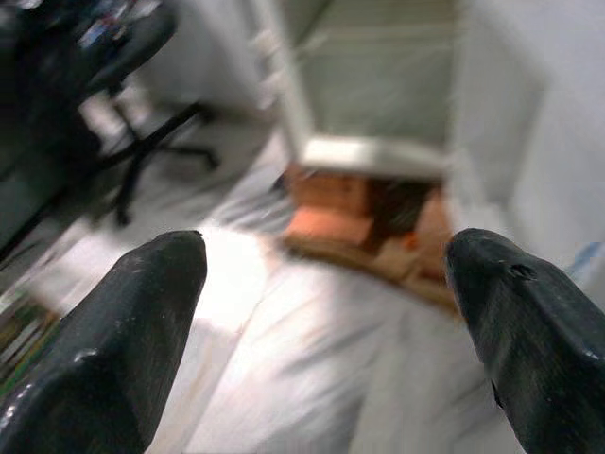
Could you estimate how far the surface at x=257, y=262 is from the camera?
Roughly 1.033 m.
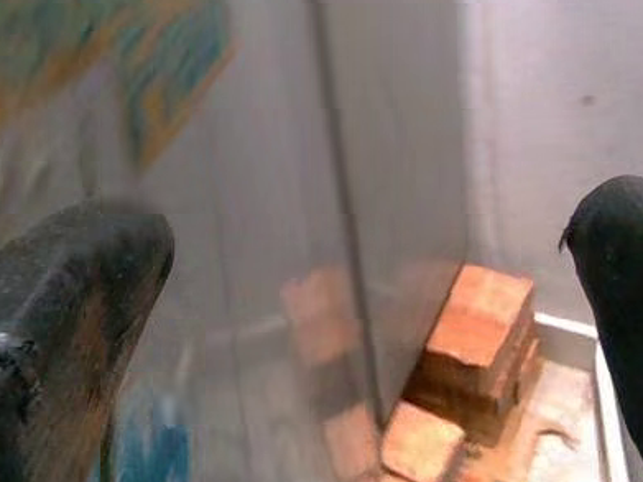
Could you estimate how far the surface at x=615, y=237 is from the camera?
Roughly 0.090 m.
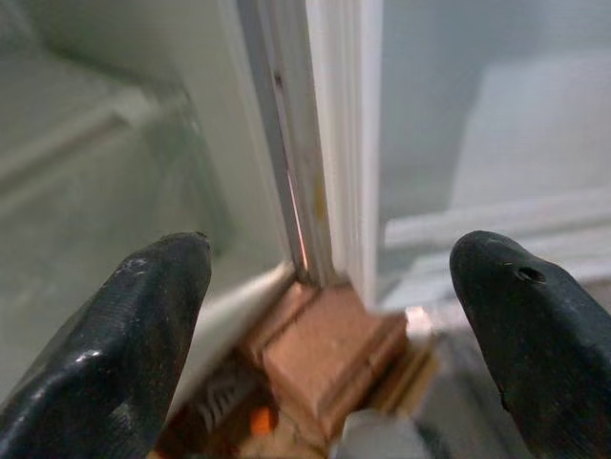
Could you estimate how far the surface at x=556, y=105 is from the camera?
Roughly 0.332 m.
